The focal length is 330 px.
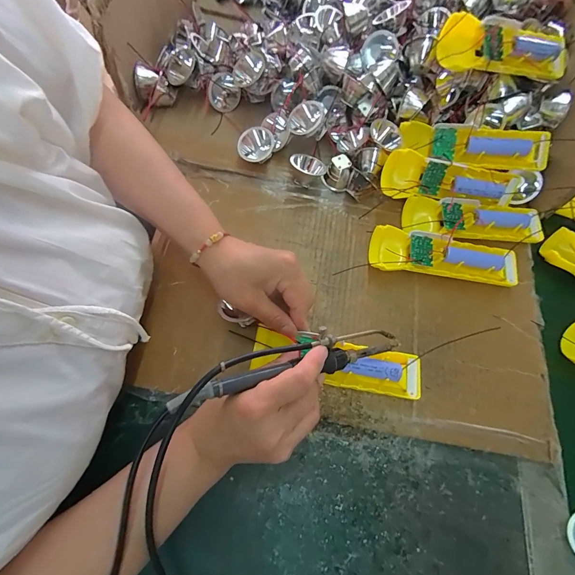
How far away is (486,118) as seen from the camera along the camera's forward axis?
379 mm

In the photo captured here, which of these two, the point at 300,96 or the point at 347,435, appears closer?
the point at 347,435

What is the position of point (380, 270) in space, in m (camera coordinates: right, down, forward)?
(0.104, -0.018, 0.369)

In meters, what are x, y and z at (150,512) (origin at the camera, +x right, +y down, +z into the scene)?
(-0.092, 0.152, 0.218)

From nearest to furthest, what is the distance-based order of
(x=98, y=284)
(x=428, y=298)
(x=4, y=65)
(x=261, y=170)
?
(x=4, y=65)
(x=98, y=284)
(x=428, y=298)
(x=261, y=170)

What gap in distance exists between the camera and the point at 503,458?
0.296 m

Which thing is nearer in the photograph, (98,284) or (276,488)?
(98,284)

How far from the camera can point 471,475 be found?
29.2 centimetres

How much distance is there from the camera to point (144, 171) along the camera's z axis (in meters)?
0.281

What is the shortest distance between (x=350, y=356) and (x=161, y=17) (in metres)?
0.478

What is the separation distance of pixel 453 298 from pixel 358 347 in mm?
145

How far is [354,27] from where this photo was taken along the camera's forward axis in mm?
368

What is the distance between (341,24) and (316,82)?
68mm

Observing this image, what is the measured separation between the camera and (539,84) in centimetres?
37.2

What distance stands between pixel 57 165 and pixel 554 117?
1.629ft

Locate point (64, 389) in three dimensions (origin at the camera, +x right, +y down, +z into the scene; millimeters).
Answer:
(-136, 62, 197)

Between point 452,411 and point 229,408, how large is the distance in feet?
0.699

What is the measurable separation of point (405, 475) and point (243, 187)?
349 millimetres

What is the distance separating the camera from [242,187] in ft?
1.320

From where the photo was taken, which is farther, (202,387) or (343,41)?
(343,41)

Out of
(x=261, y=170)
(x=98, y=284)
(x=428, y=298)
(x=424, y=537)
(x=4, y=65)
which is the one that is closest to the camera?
(x=4, y=65)

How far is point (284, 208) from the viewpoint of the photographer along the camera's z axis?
1.305ft

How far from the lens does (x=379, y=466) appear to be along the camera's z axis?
29.5 cm
